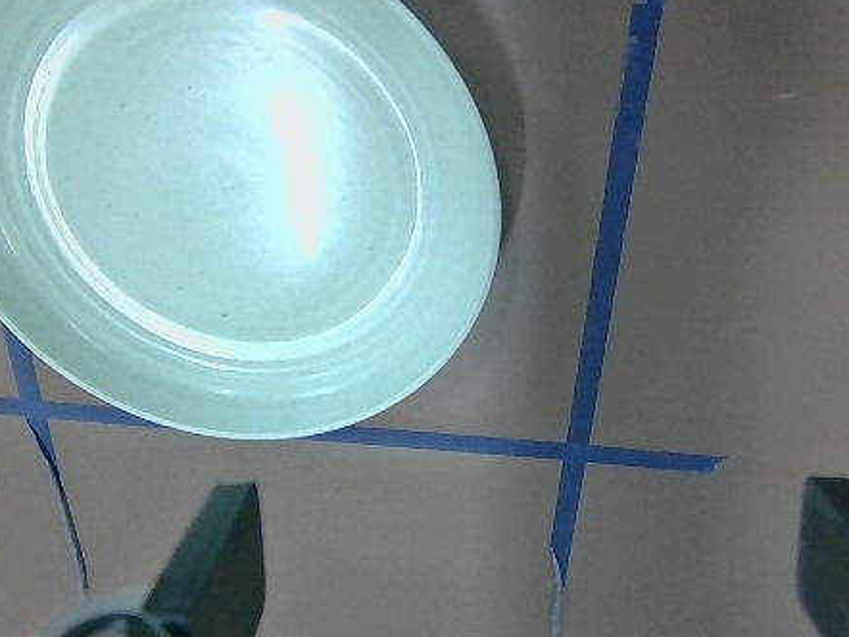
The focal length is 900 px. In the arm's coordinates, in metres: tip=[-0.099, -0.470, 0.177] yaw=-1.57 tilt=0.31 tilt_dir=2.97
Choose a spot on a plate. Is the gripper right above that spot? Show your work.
Plate: pixel (212, 167)
Spot straight below the gripper: (533, 145)
Gap right in the image ≈ -0.113 m
Gap up in the image ≈ -0.007 m
Image right, in the arm's axes = (cos(yaw), sin(yaw)) = (cos(-1.57), sin(-1.57)) = (0.001, -1.000)
Image up, in the arm's axes = (-sin(yaw), cos(yaw)) = (1.000, 0.001)
Move = gap right * image right + gap up * image up = -0.113 * (0.001, -1.000) + (-0.007) * (1.000, 0.001) = (-0.007, 0.113) m
Goal = tip + move = (-0.099, -0.470) + (-0.007, 0.113) = (-0.106, -0.357) m
Length of the move = sqrt((-0.007)^2 + 0.113^2) = 0.113 m
Lined up (within 0.02 m)? 0.113 >= 0.02, so no
